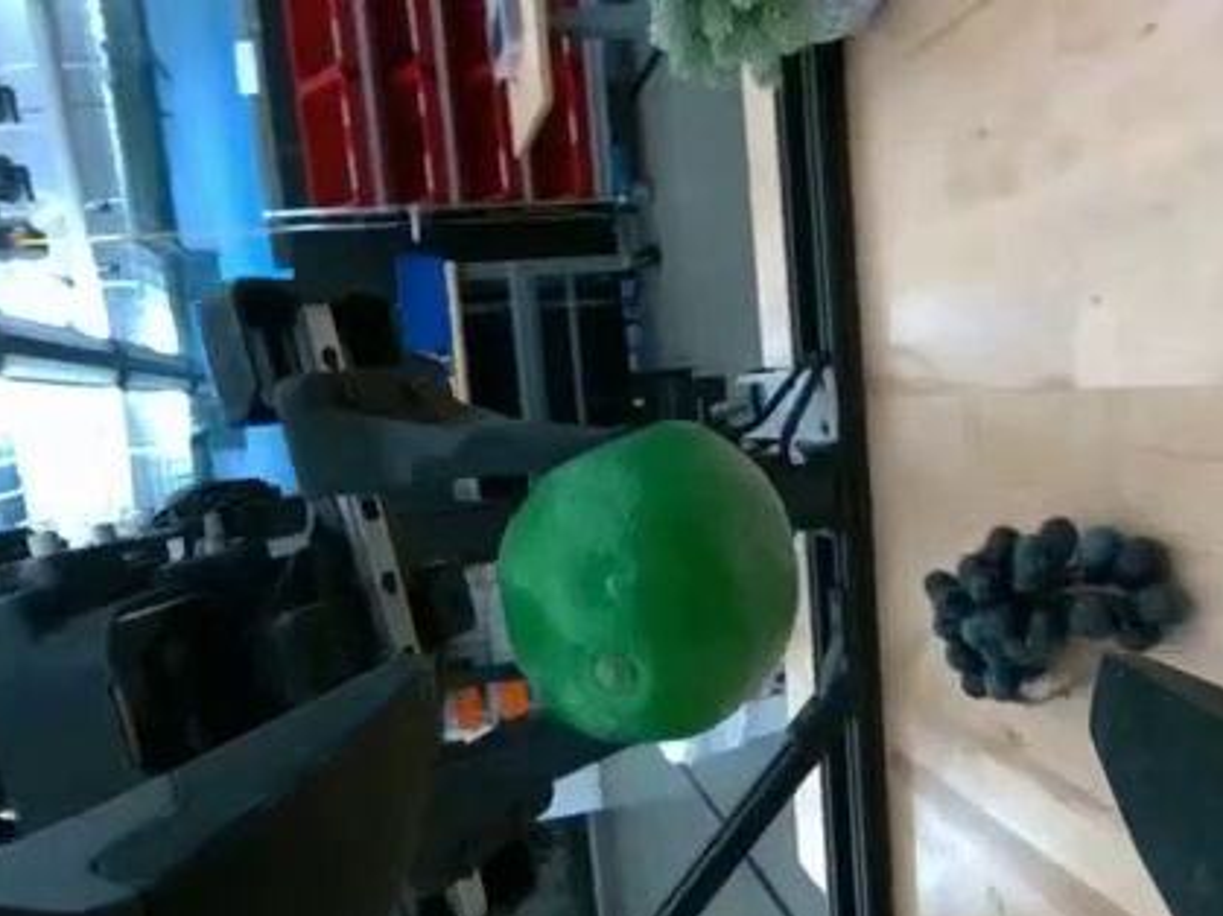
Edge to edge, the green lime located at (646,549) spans 2.5in.
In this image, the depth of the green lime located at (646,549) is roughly 7.1in.
